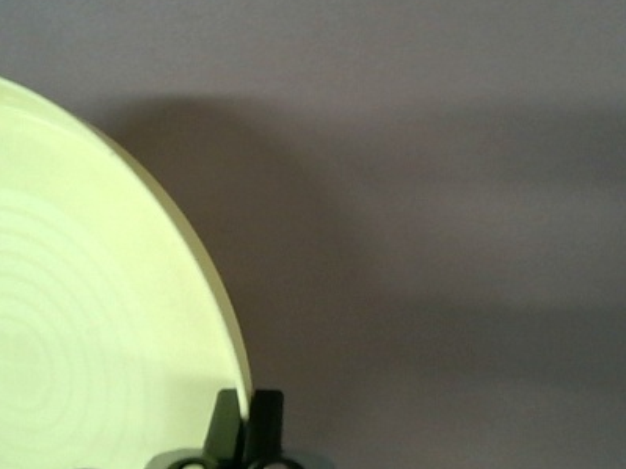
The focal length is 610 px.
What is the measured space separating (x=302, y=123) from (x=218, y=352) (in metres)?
0.105

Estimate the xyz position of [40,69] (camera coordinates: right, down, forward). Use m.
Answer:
(-0.114, -0.068, 0.245)

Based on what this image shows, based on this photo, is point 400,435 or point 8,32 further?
point 400,435

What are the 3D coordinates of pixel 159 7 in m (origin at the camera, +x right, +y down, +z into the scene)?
(-0.060, -0.089, 0.232)

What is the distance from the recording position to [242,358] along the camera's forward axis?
6.06 inches

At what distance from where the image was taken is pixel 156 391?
0.182 meters

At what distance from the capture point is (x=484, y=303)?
0.821 ft

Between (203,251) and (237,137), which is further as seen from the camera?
(237,137)

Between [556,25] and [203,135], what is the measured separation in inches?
5.49

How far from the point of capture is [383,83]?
0.230 meters

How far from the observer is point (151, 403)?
0.184 meters

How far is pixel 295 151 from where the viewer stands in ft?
0.793

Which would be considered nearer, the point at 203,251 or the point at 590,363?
the point at 203,251

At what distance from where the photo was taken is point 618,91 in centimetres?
22.1

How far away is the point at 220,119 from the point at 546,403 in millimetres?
180

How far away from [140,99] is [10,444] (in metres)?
0.137

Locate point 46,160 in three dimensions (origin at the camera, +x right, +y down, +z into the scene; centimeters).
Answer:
(-7.7, -2.1, 17.1)

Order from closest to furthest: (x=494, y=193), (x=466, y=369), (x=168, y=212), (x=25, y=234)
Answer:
1. (x=168, y=212)
2. (x=25, y=234)
3. (x=494, y=193)
4. (x=466, y=369)

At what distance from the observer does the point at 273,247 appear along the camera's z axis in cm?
25.4

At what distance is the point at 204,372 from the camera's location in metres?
0.173

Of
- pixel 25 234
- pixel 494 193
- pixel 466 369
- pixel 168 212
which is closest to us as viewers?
pixel 168 212

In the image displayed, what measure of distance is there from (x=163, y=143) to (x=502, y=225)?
0.460ft

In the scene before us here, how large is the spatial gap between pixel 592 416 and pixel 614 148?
113 mm
